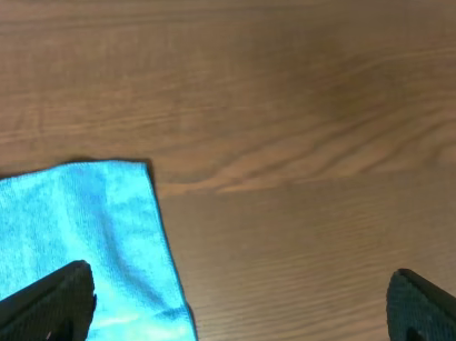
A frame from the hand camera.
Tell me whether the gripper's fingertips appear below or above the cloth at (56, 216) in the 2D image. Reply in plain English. The gripper's fingertips appear below the cloth at (56, 216) in the 2D image.
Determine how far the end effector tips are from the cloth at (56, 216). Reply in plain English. 302mm away.
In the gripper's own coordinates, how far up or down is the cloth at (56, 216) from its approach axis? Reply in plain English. It's 117mm down.
